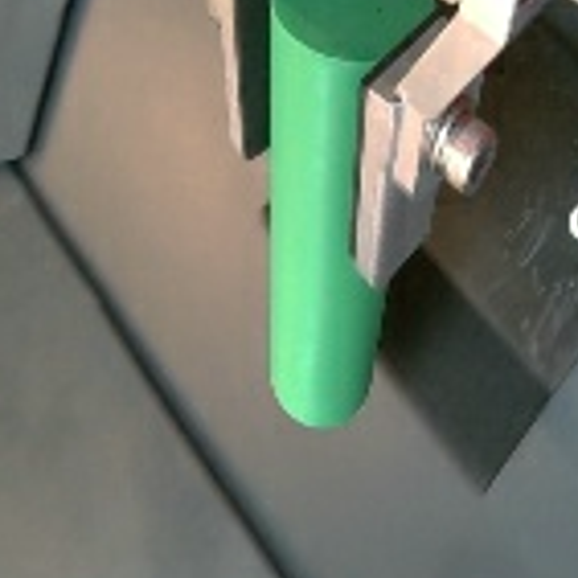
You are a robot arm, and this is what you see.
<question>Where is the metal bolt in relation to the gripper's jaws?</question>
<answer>The bolt is on the right side, next to the right-hand jaw.</answer>
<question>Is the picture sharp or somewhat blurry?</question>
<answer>Somewhat blurry and low resolution</answer>
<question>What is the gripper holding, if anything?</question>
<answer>A green cylinder</answer>
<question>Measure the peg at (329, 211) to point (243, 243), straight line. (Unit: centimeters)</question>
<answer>18.2 centimeters</answer>
